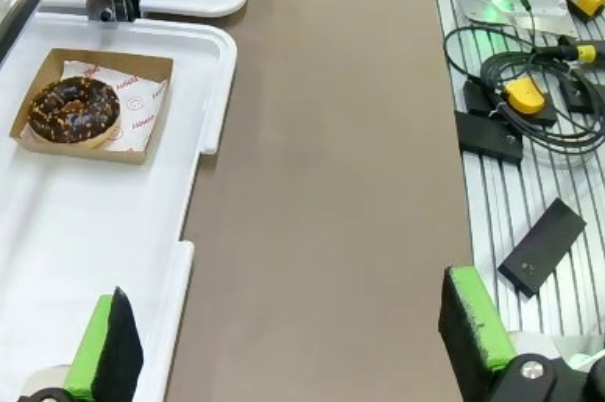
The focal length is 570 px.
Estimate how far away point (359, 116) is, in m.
0.59
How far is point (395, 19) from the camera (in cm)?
70.5
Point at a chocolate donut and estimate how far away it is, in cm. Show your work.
Location: (77, 109)
Endpoints: (30, 106), (119, 114)
Apparent size = sqrt((119 - 30)**2 + (114 - 106)**2) = 89 px
Physical size ~ 9.1 cm
Distance from the camera = focal length * physical size / apparent size = 570 * 9.1 / 89 = 58.3 cm
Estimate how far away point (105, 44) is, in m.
0.63
